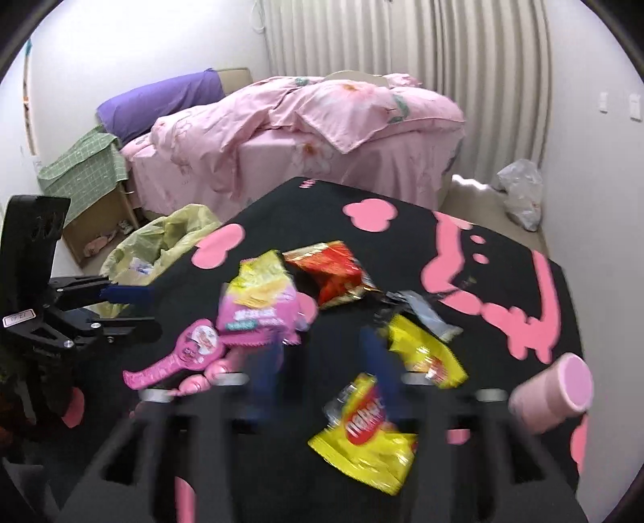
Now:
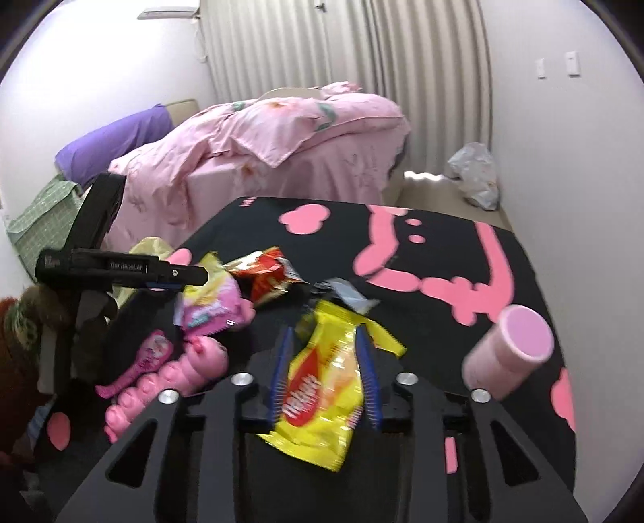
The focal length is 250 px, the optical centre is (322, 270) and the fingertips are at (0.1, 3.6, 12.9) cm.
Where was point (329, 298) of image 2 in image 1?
[401, 311]
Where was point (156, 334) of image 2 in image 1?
[202, 324]
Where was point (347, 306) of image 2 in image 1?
[423, 325]
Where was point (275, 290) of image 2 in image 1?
[348, 294]
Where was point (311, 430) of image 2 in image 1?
[370, 450]
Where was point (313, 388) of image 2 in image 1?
[378, 408]
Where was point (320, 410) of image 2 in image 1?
[381, 430]
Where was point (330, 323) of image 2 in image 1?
[404, 341]
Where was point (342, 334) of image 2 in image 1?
[413, 354]
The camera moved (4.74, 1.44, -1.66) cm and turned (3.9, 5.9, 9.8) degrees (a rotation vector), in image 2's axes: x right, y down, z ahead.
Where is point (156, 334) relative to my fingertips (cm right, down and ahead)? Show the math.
In image 1: (202, 324)
Lens distortion: too large to triangulate
Depth by eye ≈ 20.0 cm
Right of the camera ≈ -16.4 cm
Down from the camera ≈ 6.3 cm
From the fingertips = (right, down, depth) - fingertips = (-16.4, 6.3, 20.0) - (0.1, 3.6, 12.9) = (-16.5, 2.7, 7.1) cm
Between the fingers? no
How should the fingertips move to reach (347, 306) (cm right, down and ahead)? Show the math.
In image 1: (423, 325)
Lens distortion: too large to triangulate
Depth by eye ≈ 20.9 cm
Right of the camera = (x - centre x) · depth / focal length = (347 - 322) · 20.9 / 250 = 2.1 cm
Down from the camera = (y - centre y) · depth / focal length = (306 - 270) · 20.9 / 250 = 3.0 cm
From the fingertips = (right, down, depth) - fingertips = (2.1, 3.0, 20.9) - (0.1, 3.6, 12.9) = (2.0, -0.6, 8.0) cm
Between the fingers? no
